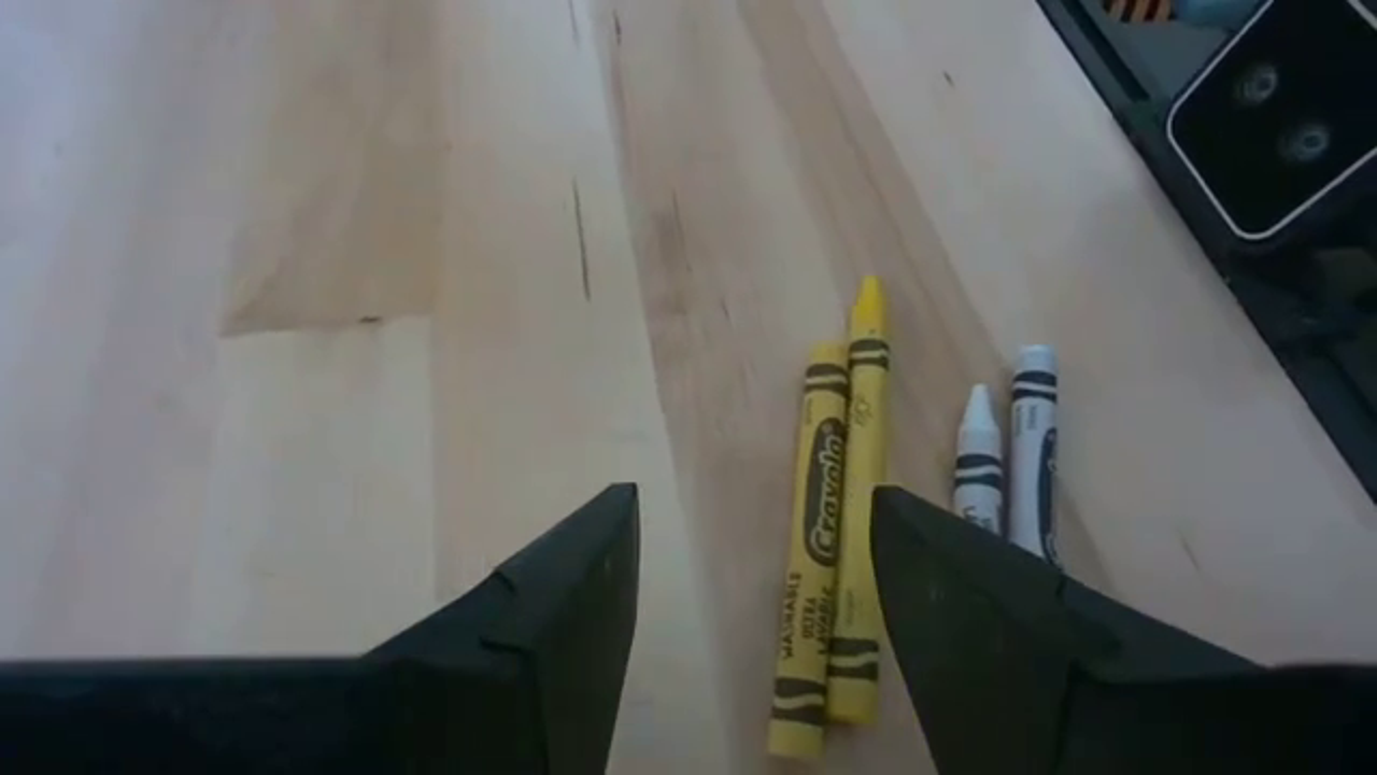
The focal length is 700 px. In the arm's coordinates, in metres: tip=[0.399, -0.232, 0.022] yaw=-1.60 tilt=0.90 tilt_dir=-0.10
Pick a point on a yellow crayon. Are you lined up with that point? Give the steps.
Yellow crayon: pixel (853, 649)
Where the gripper would land if lowered straight down: (739, 558)
Gap right in the picture ~ 0.017 m
Gap up in the picture ~ -0.016 m
Picture right, in the arm's axes = (cos(yaw), sin(yaw)) = (cos(-1.60), sin(-1.60)) = (-0.029, -1.000)
Picture up, in the arm's axes = (-sin(yaw), cos(yaw)) = (1.000, -0.029)
Move = gap right * picture right + gap up * picture up = 0.017 * (-0.029, -1.000) + (-0.016) * (1.000, -0.029) = (-0.016, -0.017) m
Target = tip + move = (0.399, -0.232) + (-0.016, -0.017) = (0.383, -0.249) m
Distance to move = sqrt((-0.016)**2 + (-0.017)**2) = 0.023 m
Lined up (within 0.02 m)? 0.023 >= 0.02, so no
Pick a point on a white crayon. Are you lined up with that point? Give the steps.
White crayon: pixel (977, 474)
Where the gripper would land if lowered straight down: (739, 558)
Gap right in the picture ~ 0.045 m
Gap up in the picture ~ 0.014 m
Picture right, in the arm's axes = (cos(yaw), sin(yaw)) = (cos(-1.60), sin(-1.60)) = (-0.029, -1.000)
Picture up, in the arm's axes = (-sin(yaw), cos(yaw)) = (1.000, -0.029)
Move = gap right * picture right + gap up * picture up = 0.045 * (-0.029, -1.000) + 0.014 * (1.000, -0.029) = (0.013, -0.045) m
Target = tip + move = (0.399, -0.232) + (0.013, -0.045) = (0.412, -0.277) m
Distance to move = sqrt(0.013**2 + (-0.045)**2) = 0.047 m
Lined up (within 0.02 m)? 0.047 >= 0.02, so no
